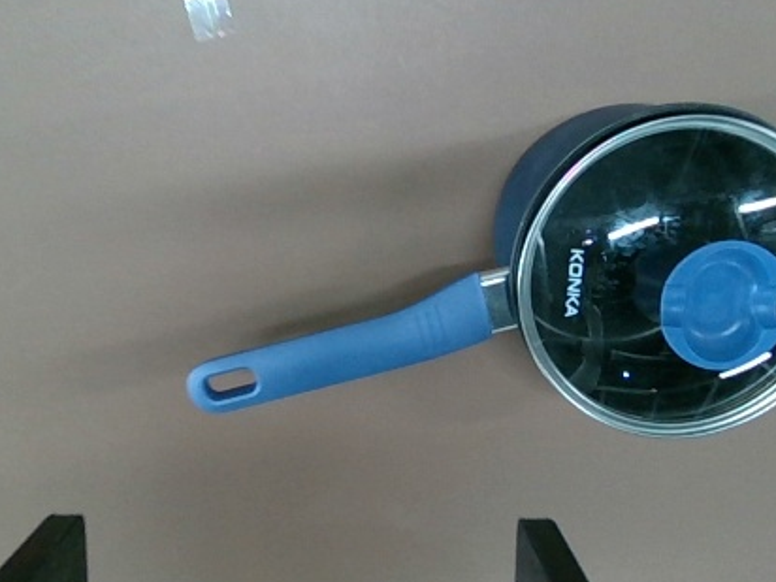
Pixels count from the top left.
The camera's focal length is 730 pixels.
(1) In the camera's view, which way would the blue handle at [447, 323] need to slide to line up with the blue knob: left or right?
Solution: right
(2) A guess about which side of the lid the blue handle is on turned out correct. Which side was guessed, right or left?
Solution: left
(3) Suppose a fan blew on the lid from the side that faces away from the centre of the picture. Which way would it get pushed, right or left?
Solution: left
